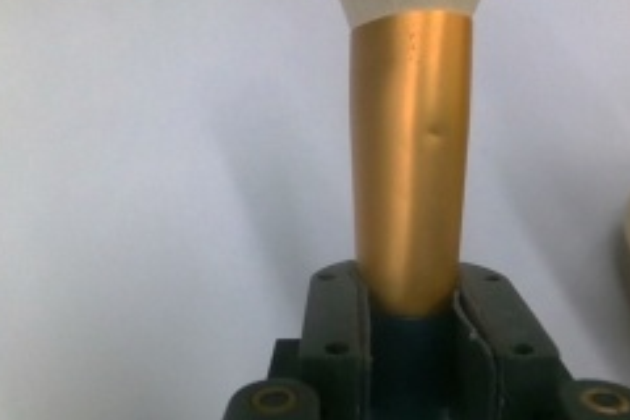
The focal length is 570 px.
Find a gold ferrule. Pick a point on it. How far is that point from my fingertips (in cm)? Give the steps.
Where the fingertips would meet: at (398, 308), depth ~ 11.2 cm
Gold ferrule: at (410, 45), depth ~ 7.3 cm
Ahead = object depth - fingertip depth = 7.3 - 11.2 = -3.9 cm
Right of the fingertips ~ -0.1 cm
Down from the fingertips ~ -3.6 cm
Total distance = sqrt(ahead**2 + right**2 + down**2) = sqrt((-3.9)**2 + (-0.1)**2 + (-3.6)**2) = 5.3 cm
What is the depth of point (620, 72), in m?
0.21
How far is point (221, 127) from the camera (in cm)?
20.3
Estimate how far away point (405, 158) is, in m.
0.08
